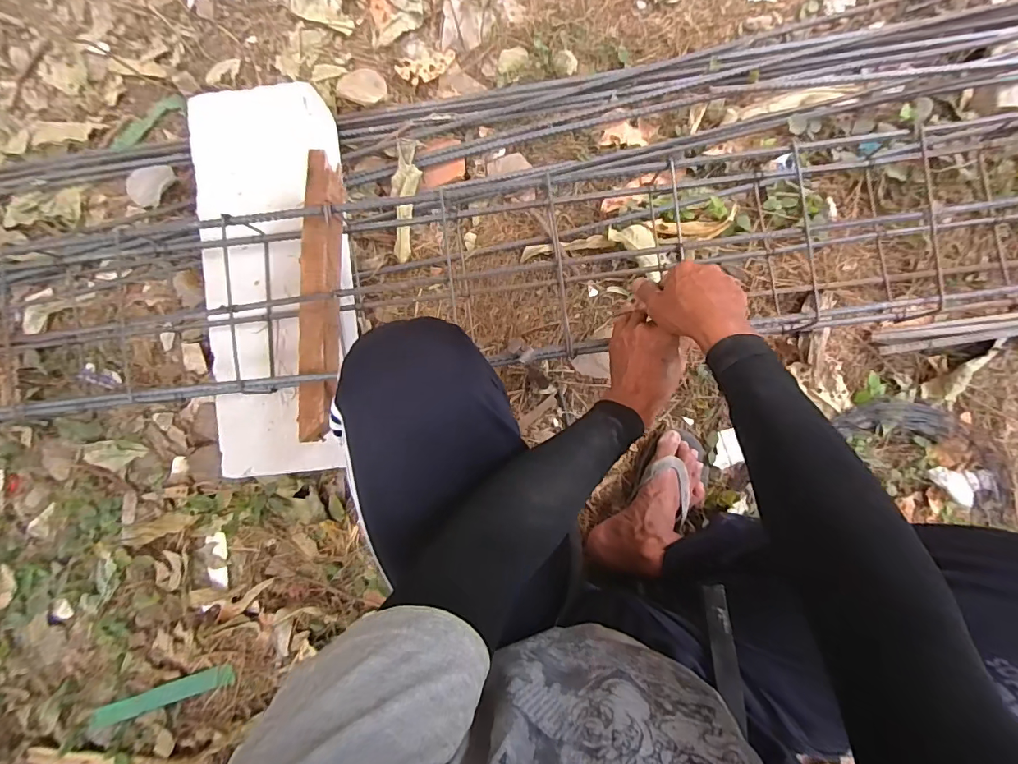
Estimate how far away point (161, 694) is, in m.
0.732
